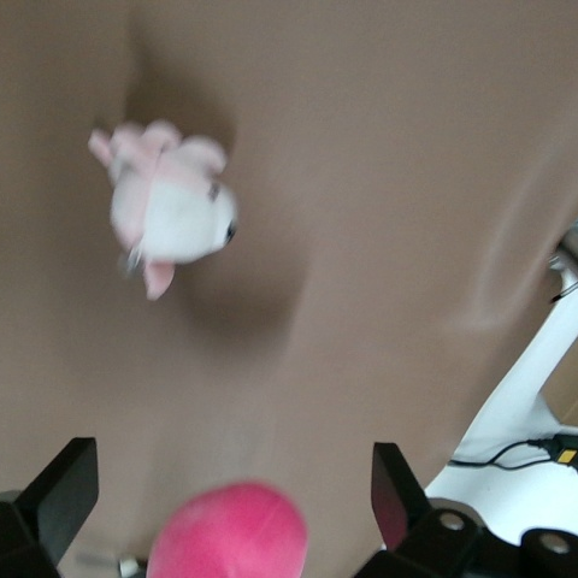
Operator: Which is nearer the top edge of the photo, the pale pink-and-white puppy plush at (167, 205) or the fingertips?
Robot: the pale pink-and-white puppy plush at (167, 205)
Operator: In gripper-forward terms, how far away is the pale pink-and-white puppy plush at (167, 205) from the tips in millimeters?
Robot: 253 mm
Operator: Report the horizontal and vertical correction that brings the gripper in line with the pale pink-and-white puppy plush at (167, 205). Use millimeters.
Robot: 74 mm left; 118 mm up
